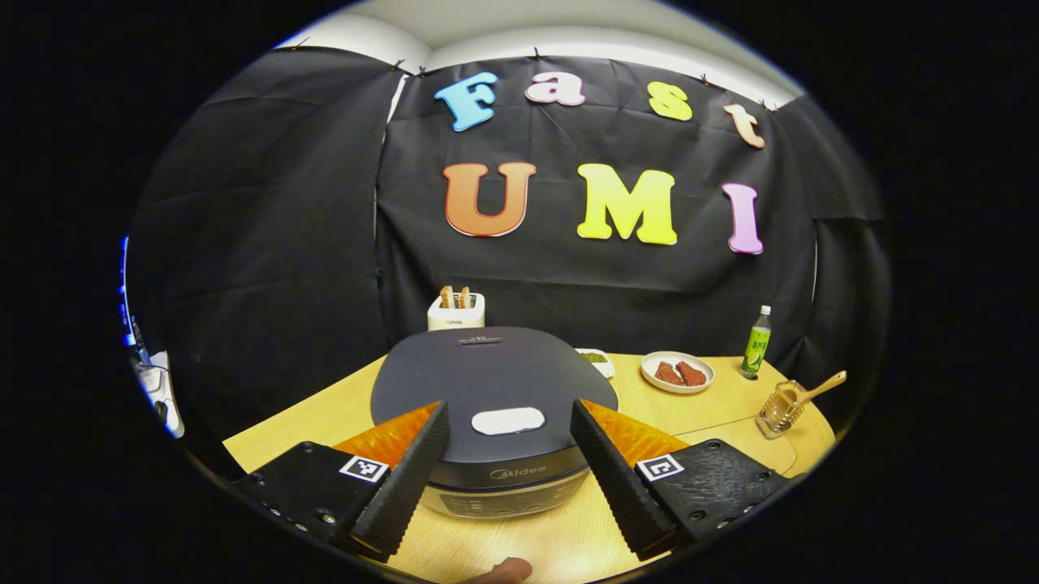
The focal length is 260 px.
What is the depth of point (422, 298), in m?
0.872
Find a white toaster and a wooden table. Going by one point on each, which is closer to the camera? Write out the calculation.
White toaster: at (456, 316), depth ≈ 51.0 cm
Wooden table: at (714, 410), depth ≈ 32.8 cm
Compare the depths: 32.8 < 51.0
Answer: wooden table
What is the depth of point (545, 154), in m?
0.722
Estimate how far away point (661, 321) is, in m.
0.753
